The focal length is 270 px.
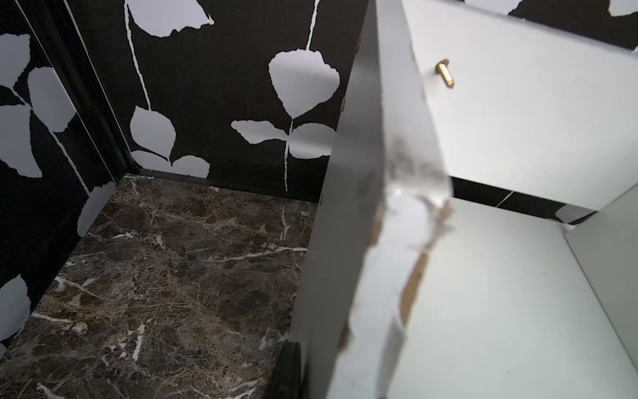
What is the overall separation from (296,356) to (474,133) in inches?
5.64

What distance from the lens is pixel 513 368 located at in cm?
13.7

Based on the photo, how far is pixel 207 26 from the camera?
336 millimetres

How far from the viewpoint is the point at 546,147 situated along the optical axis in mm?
153

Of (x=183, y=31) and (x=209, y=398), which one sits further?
(x=183, y=31)

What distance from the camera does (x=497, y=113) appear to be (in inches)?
5.61

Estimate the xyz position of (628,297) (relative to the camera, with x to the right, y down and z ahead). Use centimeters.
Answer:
(18.8, 5.6, 15.9)

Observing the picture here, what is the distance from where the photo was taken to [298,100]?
1.313ft

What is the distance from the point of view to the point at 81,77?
14.74 inches

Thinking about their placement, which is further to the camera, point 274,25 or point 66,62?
point 66,62

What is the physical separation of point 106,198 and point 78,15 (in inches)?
10.20

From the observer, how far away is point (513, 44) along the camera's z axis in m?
0.12

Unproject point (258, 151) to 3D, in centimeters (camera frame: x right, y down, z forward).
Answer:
(-10.5, -7.9, 47.2)

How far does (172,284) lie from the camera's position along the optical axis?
14.90 inches

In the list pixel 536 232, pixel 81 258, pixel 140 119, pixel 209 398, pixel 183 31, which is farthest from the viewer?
pixel 140 119

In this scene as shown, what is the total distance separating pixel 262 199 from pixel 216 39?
244mm

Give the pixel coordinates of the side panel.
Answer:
(363, 261)

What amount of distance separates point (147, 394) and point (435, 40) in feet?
1.34
